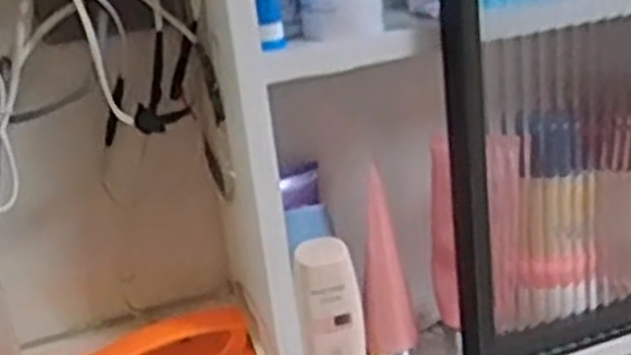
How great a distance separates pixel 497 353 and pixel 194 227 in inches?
8.24

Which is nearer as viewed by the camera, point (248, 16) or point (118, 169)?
point (248, 16)

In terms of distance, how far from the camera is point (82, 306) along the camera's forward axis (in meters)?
0.574

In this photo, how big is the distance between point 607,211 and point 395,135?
0.151m

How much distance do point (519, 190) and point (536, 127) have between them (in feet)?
0.139

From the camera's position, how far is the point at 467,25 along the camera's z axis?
51.4 centimetres

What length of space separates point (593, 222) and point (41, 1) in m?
0.368

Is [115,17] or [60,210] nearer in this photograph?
[115,17]

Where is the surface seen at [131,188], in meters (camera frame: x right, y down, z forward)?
(-0.113, 0.007, 0.558)

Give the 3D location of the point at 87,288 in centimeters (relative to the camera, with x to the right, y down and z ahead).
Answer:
(-14.5, 7.1, 57.3)

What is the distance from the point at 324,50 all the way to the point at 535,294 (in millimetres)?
224

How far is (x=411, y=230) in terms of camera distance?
2.031 ft

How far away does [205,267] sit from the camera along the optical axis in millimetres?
586

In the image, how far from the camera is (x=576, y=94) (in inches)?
22.26

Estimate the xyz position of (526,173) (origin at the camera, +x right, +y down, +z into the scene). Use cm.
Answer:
(13.4, -0.2, 57.1)

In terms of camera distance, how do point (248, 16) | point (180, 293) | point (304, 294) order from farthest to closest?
point (180, 293), point (304, 294), point (248, 16)

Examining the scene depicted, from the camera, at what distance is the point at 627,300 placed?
0.606 meters

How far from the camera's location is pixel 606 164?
1.944ft

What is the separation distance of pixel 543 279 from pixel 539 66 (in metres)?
0.141

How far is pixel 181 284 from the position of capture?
1.924 feet

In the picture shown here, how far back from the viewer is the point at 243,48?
18.89 inches

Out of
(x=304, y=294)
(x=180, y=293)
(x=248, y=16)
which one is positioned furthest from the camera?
(x=180, y=293)
